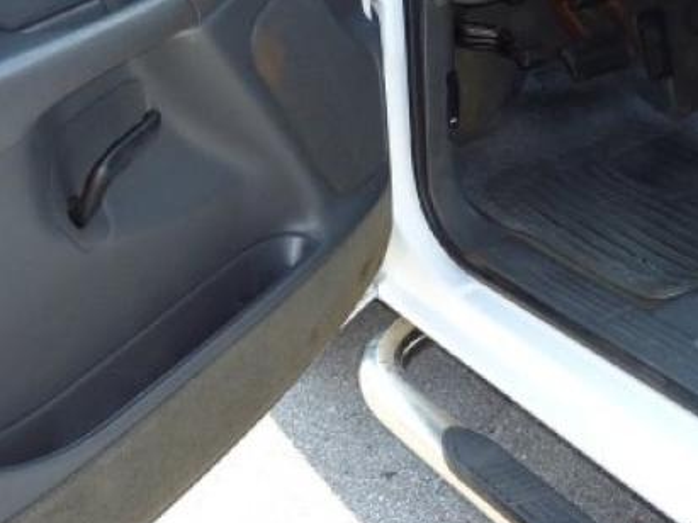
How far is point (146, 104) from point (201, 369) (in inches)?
12.1

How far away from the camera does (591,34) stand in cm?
277

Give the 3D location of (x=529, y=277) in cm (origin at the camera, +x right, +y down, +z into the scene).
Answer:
(29, 2, 209)

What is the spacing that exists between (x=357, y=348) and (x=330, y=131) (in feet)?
3.03

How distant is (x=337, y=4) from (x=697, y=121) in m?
1.22

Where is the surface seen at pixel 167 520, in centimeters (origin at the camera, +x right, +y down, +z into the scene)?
(-30, 43, 224)

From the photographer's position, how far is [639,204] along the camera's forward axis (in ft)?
7.89

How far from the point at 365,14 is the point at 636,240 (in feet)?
2.27

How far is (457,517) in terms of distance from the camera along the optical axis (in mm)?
2241

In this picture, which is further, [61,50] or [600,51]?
[600,51]

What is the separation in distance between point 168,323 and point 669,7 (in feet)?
5.62

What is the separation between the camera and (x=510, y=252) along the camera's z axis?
2168 millimetres

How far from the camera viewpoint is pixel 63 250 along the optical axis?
54.9 inches

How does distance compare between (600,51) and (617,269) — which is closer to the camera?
(617,269)

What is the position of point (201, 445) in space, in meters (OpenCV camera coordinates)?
(-0.17, 0.21, 1.53)

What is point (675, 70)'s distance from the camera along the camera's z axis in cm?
282

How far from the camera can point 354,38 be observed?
1798 millimetres

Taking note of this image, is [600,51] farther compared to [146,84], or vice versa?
[600,51]

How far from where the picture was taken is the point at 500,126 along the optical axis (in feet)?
8.64

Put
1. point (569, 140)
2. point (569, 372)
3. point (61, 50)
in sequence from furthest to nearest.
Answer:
point (569, 140), point (569, 372), point (61, 50)

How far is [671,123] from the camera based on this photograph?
275 cm

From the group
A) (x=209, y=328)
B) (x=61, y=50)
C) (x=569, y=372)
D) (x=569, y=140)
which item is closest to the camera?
(x=61, y=50)

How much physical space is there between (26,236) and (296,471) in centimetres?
112
